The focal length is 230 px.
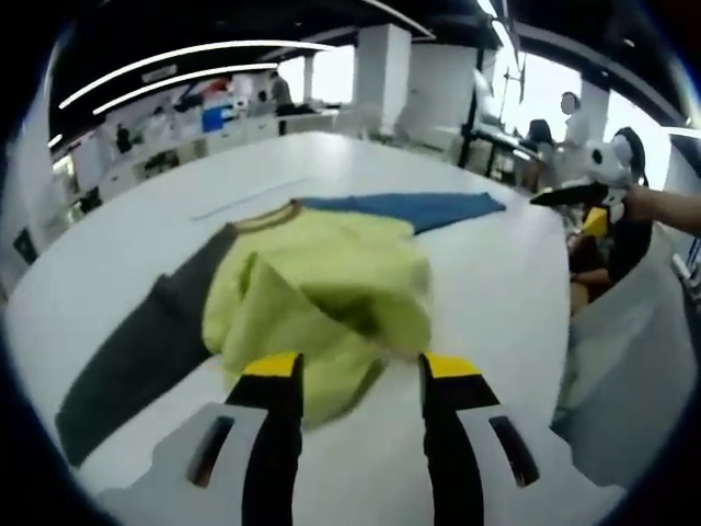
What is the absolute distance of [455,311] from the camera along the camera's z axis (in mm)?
235

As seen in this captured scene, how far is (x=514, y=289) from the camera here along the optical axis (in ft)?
0.861

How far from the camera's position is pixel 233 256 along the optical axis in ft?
0.891

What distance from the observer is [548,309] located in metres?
0.233

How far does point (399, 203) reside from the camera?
1.398 ft

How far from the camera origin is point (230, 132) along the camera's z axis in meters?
1.795

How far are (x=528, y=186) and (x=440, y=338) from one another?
1.864m

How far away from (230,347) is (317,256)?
0.162 m

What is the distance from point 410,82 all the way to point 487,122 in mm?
4344

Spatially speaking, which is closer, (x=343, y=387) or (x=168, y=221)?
(x=343, y=387)

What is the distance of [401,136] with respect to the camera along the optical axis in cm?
356.8

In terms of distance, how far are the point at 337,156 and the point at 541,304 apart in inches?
26.39

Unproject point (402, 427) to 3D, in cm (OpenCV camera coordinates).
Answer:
(3.3, 12.8, 14.1)

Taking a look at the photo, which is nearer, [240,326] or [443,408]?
[443,408]

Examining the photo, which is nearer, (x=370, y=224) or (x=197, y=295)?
(x=197, y=295)

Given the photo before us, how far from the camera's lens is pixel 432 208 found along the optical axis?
418 millimetres

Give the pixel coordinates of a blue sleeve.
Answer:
(411,208)

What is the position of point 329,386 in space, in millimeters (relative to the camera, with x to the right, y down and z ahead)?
(-21, 89, 147)

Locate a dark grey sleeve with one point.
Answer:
[131, 351]
